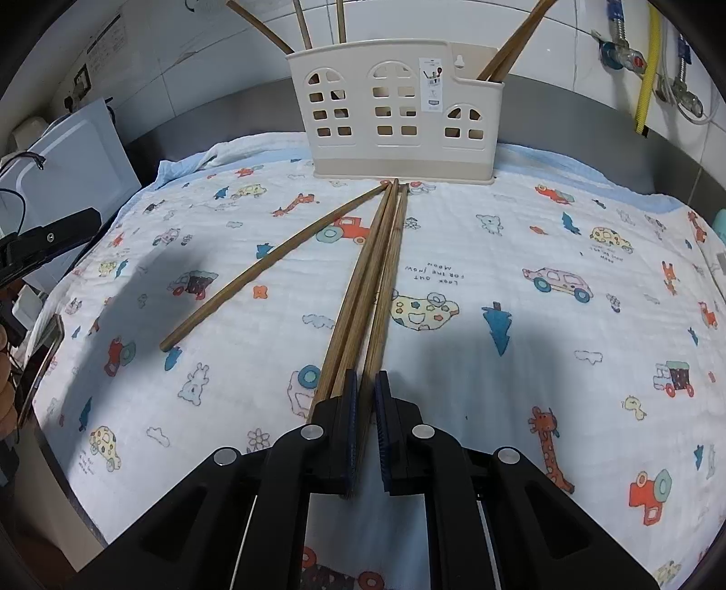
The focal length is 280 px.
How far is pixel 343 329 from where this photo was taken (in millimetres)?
150

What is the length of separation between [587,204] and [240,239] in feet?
1.172

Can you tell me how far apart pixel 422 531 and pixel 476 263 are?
15.8 centimetres

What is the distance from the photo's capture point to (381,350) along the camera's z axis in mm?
142

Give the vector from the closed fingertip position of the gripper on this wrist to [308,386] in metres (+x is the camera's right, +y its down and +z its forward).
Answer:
(-0.028, 0.003, 0.007)

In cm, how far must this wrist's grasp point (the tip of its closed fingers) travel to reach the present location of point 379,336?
2.9

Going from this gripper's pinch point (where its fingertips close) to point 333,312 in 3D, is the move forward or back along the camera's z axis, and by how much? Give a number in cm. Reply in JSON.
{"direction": "forward", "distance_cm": 3.3}

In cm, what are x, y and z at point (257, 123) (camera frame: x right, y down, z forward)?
(-16.0, -28.2, 33.6)

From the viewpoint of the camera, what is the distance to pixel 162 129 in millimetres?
346

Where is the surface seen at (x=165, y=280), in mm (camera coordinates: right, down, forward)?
(-176, -25, 205)

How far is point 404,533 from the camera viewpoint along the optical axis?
0.288 ft

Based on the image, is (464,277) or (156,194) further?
(156,194)

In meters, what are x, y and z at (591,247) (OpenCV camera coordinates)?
(0.194, -0.052, 0.173)

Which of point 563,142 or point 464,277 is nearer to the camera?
point 464,277

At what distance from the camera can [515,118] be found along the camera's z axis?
0.258 meters

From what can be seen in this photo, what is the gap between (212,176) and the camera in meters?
0.343

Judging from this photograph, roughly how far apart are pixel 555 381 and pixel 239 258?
0.232 metres

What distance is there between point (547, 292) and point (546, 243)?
2.20 inches

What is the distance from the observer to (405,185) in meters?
0.240

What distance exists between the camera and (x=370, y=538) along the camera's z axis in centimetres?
8.8

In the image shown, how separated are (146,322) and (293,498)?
204mm

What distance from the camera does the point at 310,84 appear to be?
7.53 inches

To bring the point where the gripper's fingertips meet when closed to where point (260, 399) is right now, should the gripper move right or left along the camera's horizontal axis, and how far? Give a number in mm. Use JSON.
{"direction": "left", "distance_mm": 54}

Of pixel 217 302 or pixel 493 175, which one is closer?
pixel 217 302

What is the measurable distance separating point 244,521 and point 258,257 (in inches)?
7.27

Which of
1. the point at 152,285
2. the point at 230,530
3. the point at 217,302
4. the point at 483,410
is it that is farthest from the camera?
the point at 152,285

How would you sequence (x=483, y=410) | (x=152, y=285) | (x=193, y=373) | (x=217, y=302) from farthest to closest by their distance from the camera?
(x=152, y=285) > (x=217, y=302) > (x=193, y=373) > (x=483, y=410)
